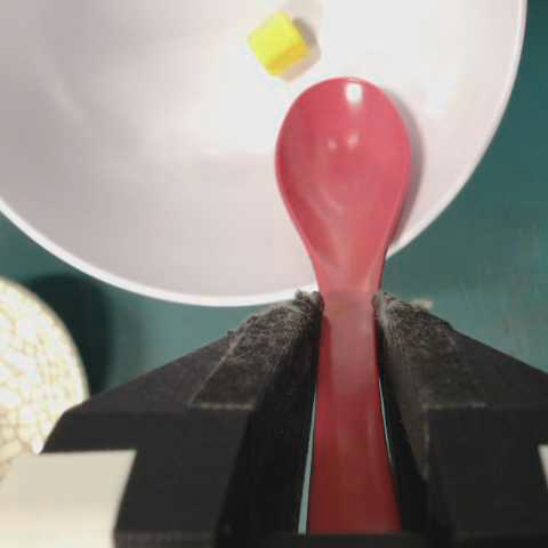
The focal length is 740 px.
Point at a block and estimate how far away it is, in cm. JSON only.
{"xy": [280, 43], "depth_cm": 23.2}
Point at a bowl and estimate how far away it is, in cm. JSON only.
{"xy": [138, 171], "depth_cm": 23.1}
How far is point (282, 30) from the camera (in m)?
0.231
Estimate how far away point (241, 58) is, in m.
0.246
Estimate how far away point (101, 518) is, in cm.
7.1
